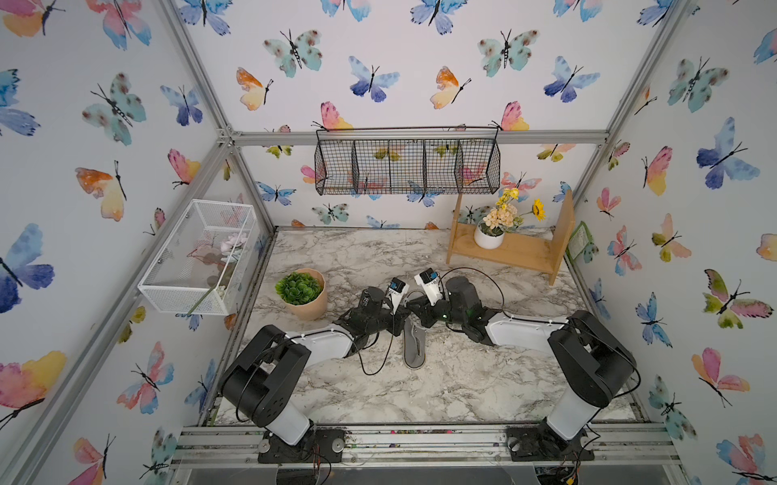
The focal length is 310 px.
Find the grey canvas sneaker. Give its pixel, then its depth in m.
(414, 337), 0.892 m
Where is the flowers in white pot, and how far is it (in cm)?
(504, 218), 92.4 cm
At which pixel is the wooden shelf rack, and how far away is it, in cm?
(544, 251), 106.5 cm
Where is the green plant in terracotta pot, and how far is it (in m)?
(304, 290), 0.905 m
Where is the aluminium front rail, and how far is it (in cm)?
(192, 447), 76.3 cm
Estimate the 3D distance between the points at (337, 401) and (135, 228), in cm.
64.7
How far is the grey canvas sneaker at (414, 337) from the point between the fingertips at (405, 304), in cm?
10.2
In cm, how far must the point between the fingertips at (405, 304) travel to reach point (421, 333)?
10.2
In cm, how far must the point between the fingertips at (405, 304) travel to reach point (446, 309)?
14.6
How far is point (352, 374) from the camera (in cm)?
86.9
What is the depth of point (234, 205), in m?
0.768
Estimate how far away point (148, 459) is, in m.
0.680
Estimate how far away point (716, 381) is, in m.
0.645
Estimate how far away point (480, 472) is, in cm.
72.3
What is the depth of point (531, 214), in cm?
95.6
